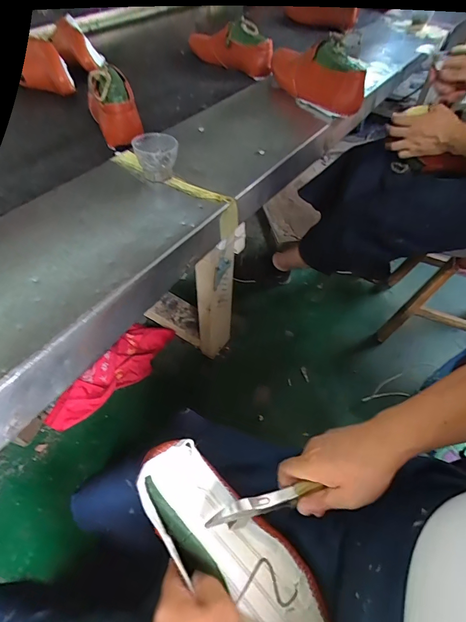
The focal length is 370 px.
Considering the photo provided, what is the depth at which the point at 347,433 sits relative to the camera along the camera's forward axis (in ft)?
1.275

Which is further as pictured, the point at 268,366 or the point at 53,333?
the point at 268,366

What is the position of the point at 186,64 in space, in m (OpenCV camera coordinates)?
(-0.122, -0.642, 0.957)

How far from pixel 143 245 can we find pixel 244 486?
31.9 cm

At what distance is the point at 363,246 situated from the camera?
3.027 feet

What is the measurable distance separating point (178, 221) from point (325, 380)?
817 millimetres

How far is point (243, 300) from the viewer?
4.250 ft

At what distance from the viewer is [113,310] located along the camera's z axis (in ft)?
1.345

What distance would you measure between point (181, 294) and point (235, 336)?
226 millimetres

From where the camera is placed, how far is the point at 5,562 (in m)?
0.825

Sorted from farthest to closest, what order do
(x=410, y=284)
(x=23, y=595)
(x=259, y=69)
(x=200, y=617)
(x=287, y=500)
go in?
(x=410, y=284) > (x=259, y=69) > (x=23, y=595) > (x=287, y=500) > (x=200, y=617)

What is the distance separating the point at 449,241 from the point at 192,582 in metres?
0.863

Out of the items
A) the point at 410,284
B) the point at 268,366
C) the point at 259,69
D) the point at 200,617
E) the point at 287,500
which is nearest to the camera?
the point at 200,617

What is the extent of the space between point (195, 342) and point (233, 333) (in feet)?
0.467

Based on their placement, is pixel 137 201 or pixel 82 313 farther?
pixel 137 201

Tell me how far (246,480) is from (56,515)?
708 millimetres

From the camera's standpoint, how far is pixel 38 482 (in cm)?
93.8

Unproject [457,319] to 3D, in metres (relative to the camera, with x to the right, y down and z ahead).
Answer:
(0.657, 0.025, 1.071)

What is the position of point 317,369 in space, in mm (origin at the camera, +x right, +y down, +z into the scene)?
(271, 188, 1170)

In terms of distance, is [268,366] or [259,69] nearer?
[259,69]

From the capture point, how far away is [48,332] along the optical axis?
37.9cm

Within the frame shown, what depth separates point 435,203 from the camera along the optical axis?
806mm

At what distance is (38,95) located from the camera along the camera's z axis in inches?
33.07
